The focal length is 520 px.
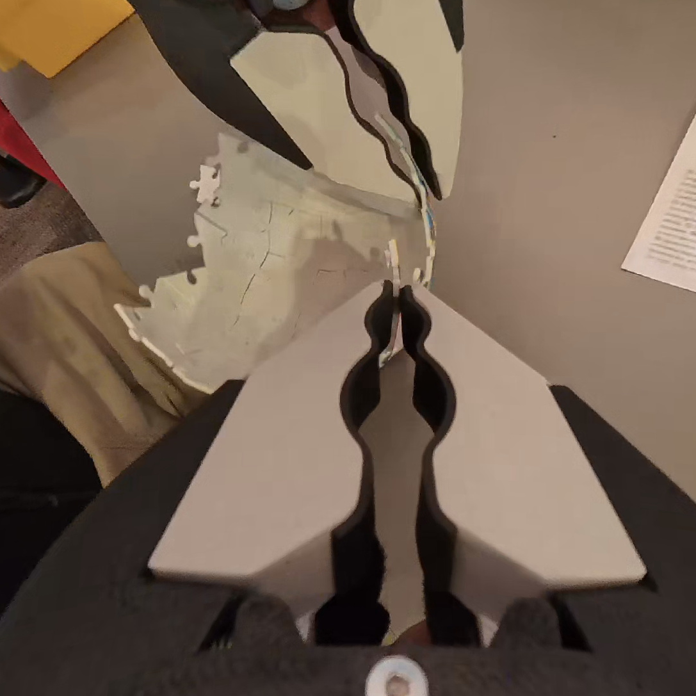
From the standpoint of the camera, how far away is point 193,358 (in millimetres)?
219

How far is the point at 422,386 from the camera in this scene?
105mm

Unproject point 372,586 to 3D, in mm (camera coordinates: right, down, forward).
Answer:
(12, 100, 219)

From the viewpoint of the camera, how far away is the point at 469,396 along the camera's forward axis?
3.59 inches

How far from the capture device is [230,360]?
220mm

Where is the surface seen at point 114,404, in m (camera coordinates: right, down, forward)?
(-0.138, 0.034, 0.326)

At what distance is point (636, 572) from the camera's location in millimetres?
62

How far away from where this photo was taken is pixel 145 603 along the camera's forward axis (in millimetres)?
64

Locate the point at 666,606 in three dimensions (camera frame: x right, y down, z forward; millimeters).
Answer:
(38, 31, 58)

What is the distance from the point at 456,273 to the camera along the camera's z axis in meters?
0.251

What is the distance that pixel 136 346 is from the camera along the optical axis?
365 millimetres

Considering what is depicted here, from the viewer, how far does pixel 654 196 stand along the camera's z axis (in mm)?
220
